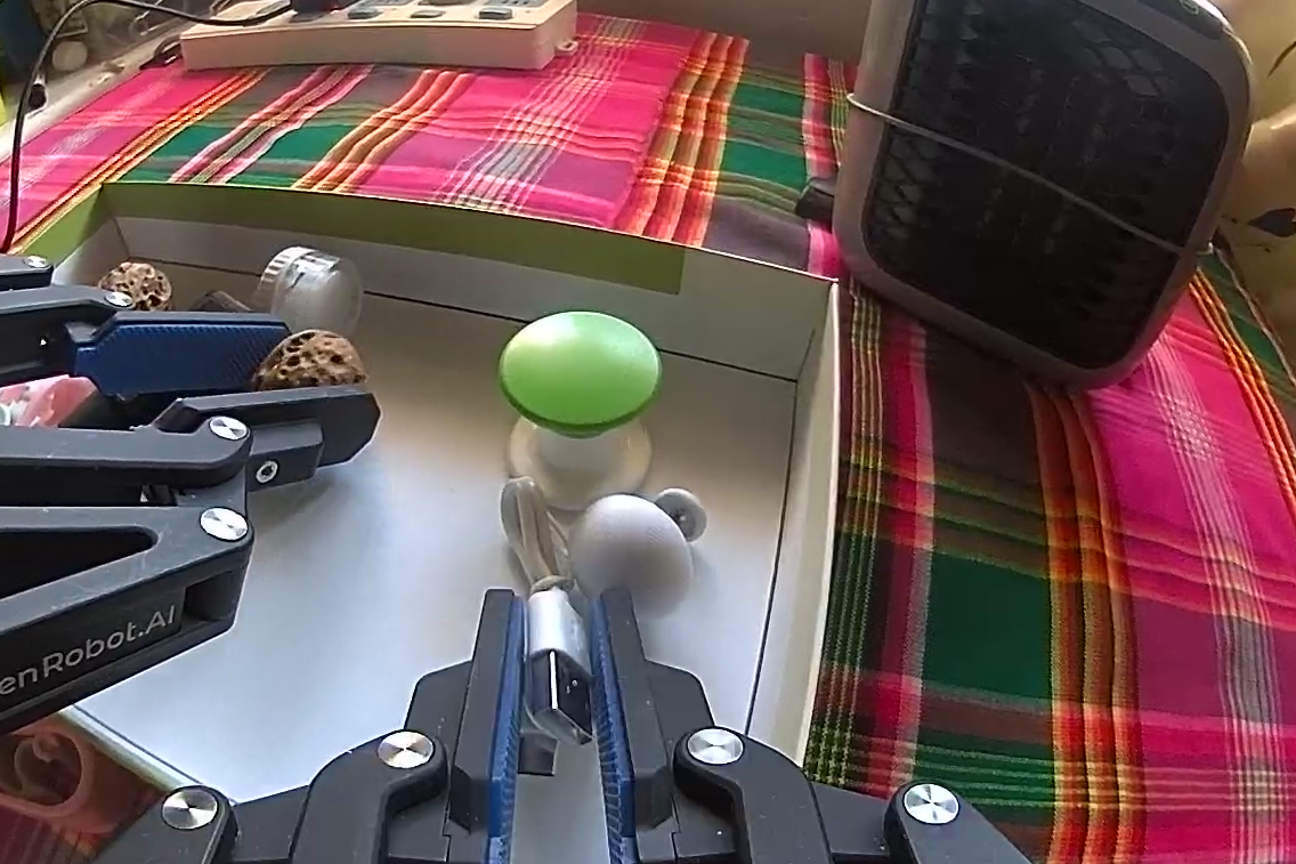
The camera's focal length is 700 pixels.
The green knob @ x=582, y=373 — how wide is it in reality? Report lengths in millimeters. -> ~32mm
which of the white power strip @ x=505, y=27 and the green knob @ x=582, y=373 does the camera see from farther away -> the white power strip
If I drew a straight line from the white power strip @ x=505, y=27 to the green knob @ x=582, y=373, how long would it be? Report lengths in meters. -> ~0.27m
